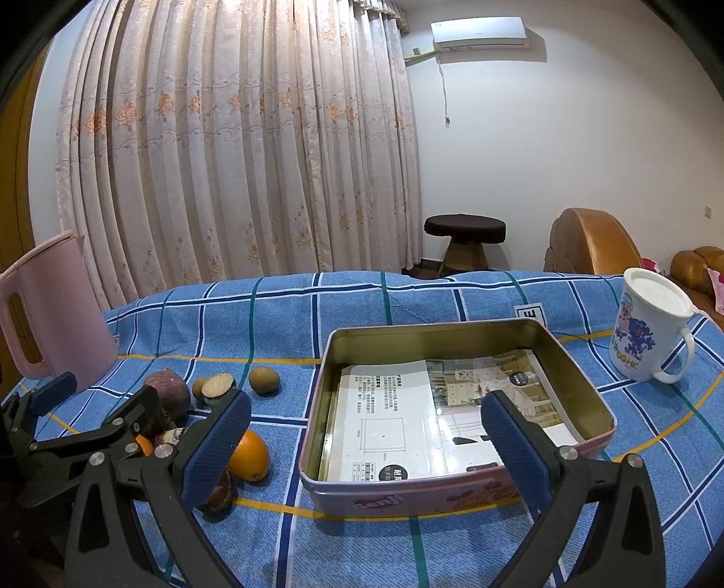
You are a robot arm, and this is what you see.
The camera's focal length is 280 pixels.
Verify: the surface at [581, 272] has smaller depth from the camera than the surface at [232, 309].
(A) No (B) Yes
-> A
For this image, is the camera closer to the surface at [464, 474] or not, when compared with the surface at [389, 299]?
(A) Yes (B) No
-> A
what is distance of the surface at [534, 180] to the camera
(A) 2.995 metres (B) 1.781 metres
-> B
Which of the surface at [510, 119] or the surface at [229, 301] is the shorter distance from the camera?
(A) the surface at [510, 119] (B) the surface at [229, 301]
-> B
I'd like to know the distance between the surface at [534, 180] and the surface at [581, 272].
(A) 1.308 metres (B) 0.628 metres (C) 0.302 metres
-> A
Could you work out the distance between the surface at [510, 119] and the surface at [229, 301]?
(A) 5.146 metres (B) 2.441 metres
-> B
